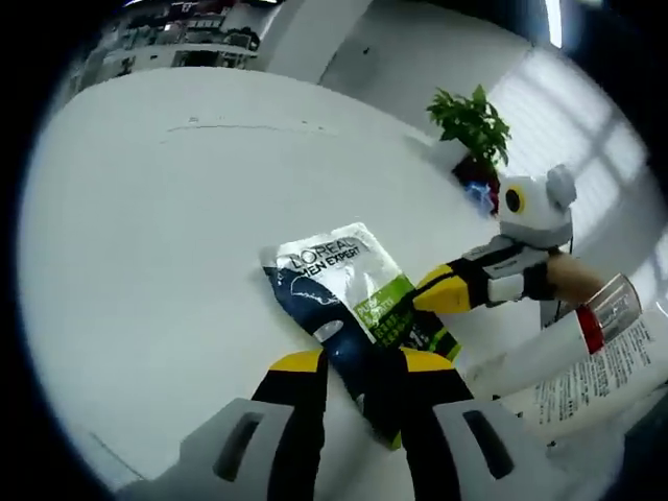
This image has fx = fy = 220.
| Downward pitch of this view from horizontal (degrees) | 43 |
